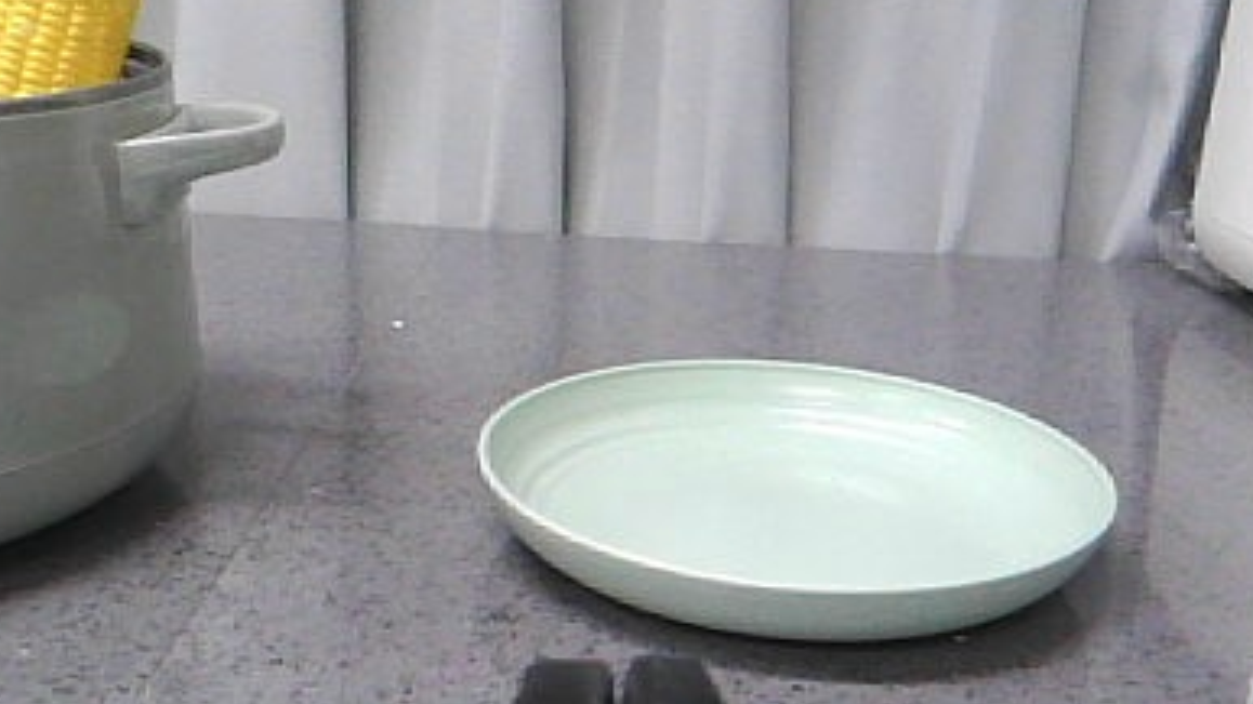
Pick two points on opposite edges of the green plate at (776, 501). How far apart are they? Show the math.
Real size ≈ 18.5 cm
Endpoints: (495, 501), (1118, 501)
Apparent size = 1118 - 495 = 623 px
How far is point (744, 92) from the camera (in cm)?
88.9
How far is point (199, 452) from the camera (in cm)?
56.0
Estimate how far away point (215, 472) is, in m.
0.545
